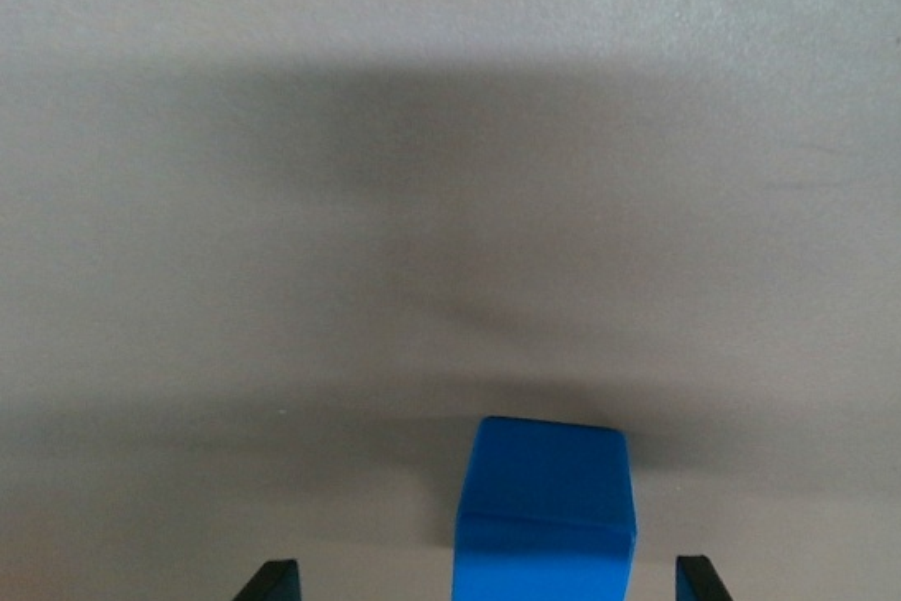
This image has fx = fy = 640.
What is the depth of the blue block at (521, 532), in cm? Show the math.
Real span ≈ 4.6 cm
Endpoints: (456, 525), (633, 544)
Apparent span = √((633 - 456)² + (544 - 525)²) = 178 px
Distance from the camera = focal length · real span / apparent span = 640 · 4.6 / 178 = 16.5 cm
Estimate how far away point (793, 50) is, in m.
0.16
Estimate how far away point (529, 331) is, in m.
0.20
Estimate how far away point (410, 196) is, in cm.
18.1
